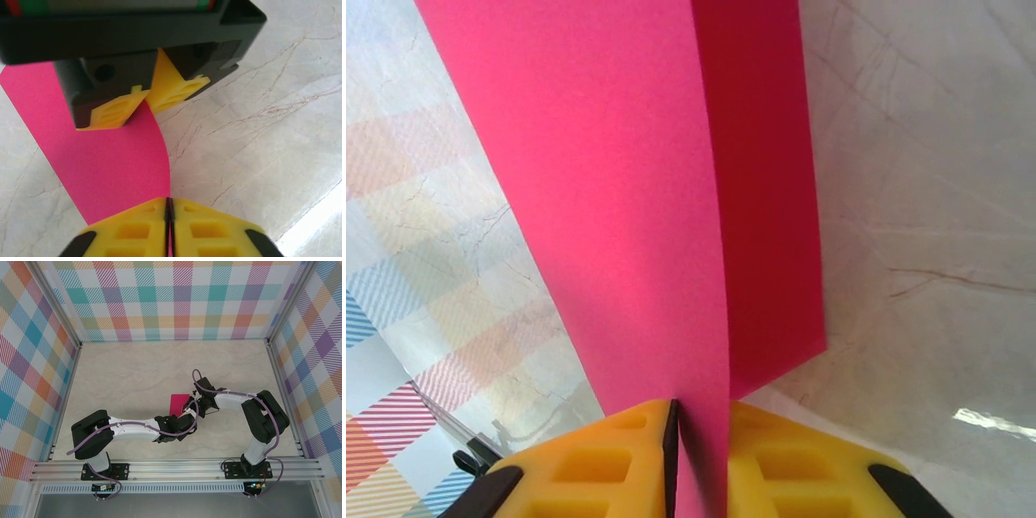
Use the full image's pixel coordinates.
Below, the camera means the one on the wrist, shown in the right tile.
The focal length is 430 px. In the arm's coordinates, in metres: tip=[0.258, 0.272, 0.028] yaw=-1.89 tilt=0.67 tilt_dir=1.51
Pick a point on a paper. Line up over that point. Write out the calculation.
Paper: pixel (615, 195)
Going straight down, the gripper lands at: (692, 420)
Error right in the image ≈ -0.023 m
Error up in the image ≈ 0.045 m
Image right, in the arm's axes = (cos(yaw), sin(yaw)) = (cos(-1.89), sin(-1.89)) = (-0.314, -0.949)
Image up, in the arm's axes = (-sin(yaw), cos(yaw)) = (0.949, -0.314)
Move = error right × image right + error up × image up = -0.023 × (-0.314, -0.949) + 0.045 × (0.949, -0.314) = (0.050, 0.008) m
New position = tip + move = (0.258, 0.272) + (0.050, 0.008) = (0.308, 0.280) m
Distance to move = √(0.050² + 0.008²) = 0.051 m
Lined up before moving (within 0.02 m)? 0.051 ≥ 0.02, so no
